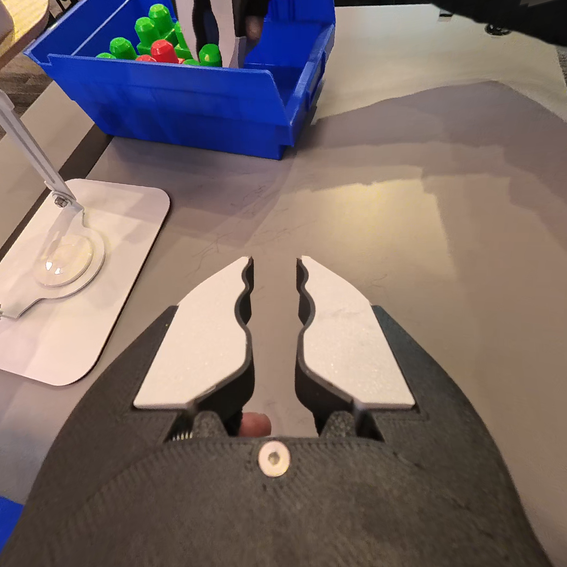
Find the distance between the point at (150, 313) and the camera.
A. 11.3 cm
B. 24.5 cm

B.

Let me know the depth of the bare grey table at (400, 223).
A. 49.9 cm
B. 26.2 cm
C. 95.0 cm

B.

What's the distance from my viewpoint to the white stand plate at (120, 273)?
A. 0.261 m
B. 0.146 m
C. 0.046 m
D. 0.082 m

A.

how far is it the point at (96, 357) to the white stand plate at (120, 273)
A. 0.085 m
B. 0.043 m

A.

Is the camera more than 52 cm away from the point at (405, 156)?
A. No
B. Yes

A.

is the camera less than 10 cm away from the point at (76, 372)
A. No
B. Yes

A.

